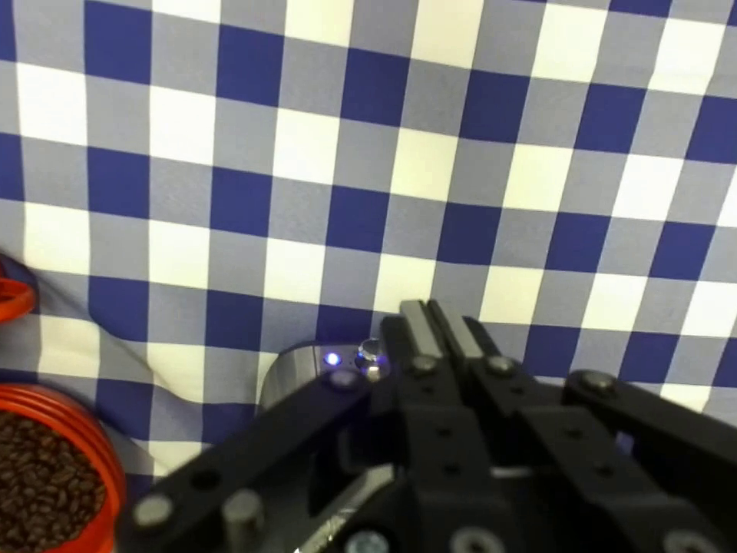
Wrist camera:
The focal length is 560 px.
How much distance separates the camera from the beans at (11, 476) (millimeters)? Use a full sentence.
The estimated depth of the beans at (11, 476) from the camera is 382mm.

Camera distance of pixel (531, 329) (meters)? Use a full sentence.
The estimated depth of pixel (531, 329) from the camera is 0.442m.

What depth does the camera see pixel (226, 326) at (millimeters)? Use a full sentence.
From the viewpoint of this photo, pixel (226, 326) is 407mm away.

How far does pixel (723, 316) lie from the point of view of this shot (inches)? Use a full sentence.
The range from the camera to pixel (723, 316) is 18.1in.

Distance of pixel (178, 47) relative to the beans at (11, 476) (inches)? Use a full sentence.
The distance from the beans at (11, 476) to pixel (178, 47) is 12.6in.

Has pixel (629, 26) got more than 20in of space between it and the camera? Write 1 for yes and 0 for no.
0

